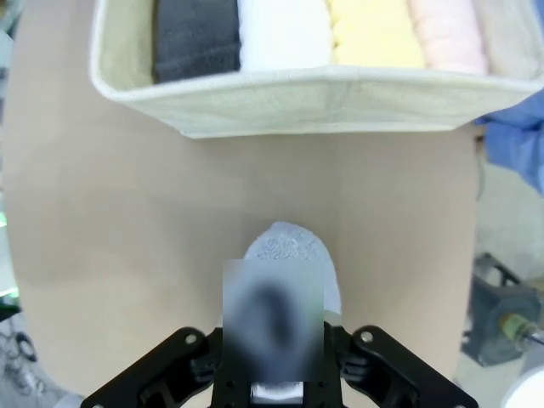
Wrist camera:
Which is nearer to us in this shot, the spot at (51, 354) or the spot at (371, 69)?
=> The spot at (371, 69) is nearer the lens.
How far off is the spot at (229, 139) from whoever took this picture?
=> 286 millimeters.
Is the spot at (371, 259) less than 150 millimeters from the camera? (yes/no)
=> No.
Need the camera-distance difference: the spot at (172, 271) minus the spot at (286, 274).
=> Around 213 millimeters deeper.
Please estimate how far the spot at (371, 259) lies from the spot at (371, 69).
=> roughly 199 millimeters
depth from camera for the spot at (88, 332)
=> Depth: 331 millimeters.
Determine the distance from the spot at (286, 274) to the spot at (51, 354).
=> approx 471 millimeters
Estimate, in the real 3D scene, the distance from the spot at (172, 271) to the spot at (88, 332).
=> Somewhere around 167 millimeters.
